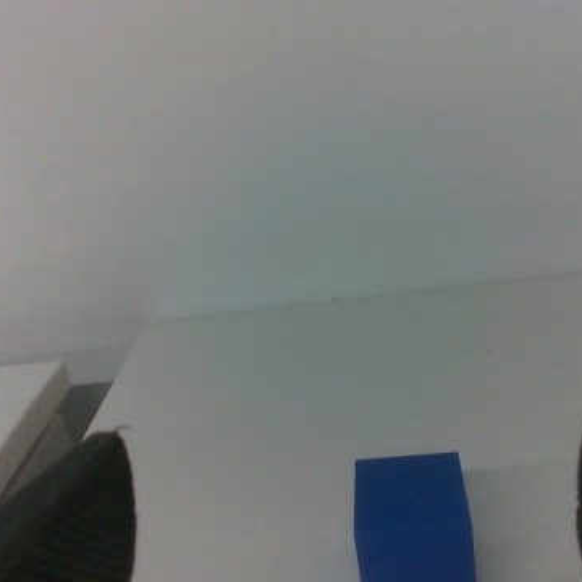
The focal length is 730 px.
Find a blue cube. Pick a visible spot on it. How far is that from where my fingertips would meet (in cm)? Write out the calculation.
Where the fingertips would meet: at (362, 470), depth ≈ 11.9 cm
Blue cube: at (413, 518), depth ≈ 31.6 cm
Ahead = object depth − fingertip depth = 31.6 − 11.9 = 19.7 cm
Right of the fingertips ≈ 2.8 cm
Down from the fingertips ≈ 6.8 cm
Distance = √(ahead² + right² + down²) = √(19.7² + 2.8² + 6.8²) = 21.0 cm
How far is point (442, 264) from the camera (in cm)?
63.0
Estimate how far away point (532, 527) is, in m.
0.37
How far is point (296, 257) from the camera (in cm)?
63.0
